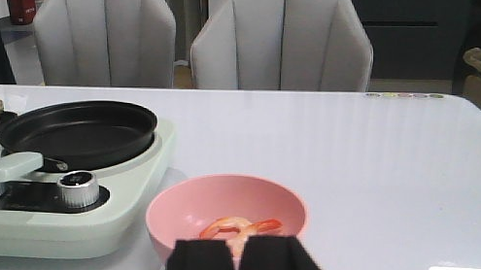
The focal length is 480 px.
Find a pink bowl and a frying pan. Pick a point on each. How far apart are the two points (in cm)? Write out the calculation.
Pink bowl: pixel (192, 203), depth ≈ 43.8 cm
Frying pan: pixel (86, 135), depth ≈ 55.4 cm
Difference in the image plane ≈ 14.5 cm
Depth difference = 55.4 - 43.8 = 11.6 cm
Straight-line distance = √(difference in the image plane² + depth difference²) = √(14.5² + 11.6²) = 18.6 cm
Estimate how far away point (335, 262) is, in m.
0.427
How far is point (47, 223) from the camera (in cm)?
37.6
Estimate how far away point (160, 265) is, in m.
0.420
